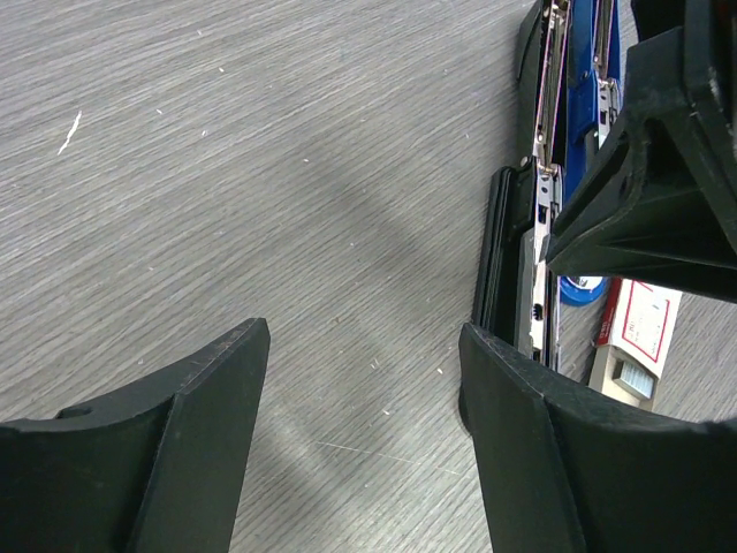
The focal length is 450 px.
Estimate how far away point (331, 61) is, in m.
0.269
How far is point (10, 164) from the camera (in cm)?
20.5
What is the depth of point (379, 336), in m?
0.223
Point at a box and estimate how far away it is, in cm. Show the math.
Location: (640, 311)
Edge pixels: (599, 334), (666, 351)
Apparent span = sqrt((666 - 599)^2 + (351 - 334)^2) = 69 px
Real span: about 3.9 cm
Distance = focal length * real span / apparent span = 450 * 3.9 / 69 = 25.4 cm
